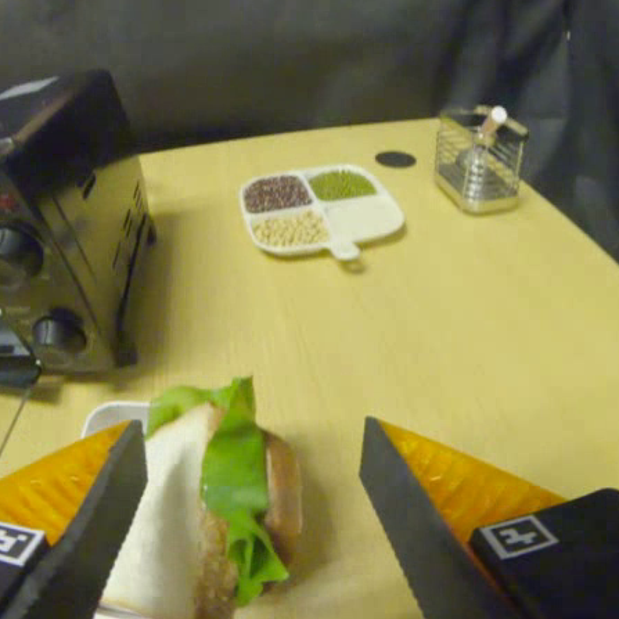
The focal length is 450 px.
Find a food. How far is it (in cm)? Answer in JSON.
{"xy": [298, 229], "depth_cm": 41.8}
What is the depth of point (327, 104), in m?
0.660
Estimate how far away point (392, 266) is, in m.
0.371
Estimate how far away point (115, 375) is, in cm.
30.3
